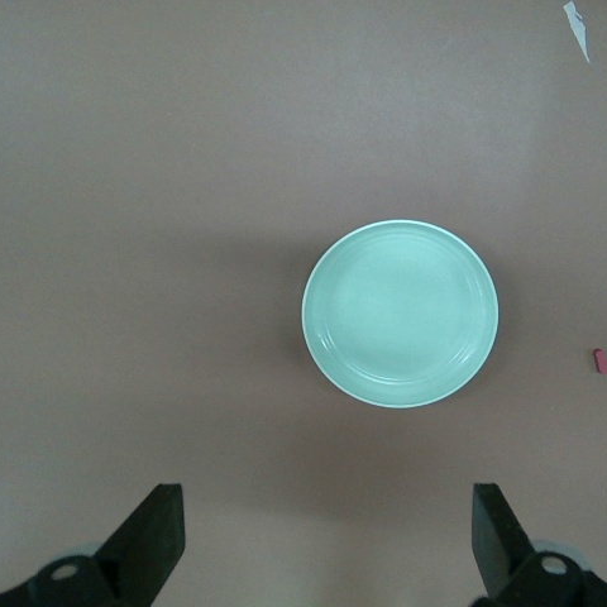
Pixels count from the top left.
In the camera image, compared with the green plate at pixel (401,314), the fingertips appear lower.
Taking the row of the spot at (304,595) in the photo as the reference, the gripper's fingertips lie above it.
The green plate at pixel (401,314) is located 359 mm from the end effector's fingertips.
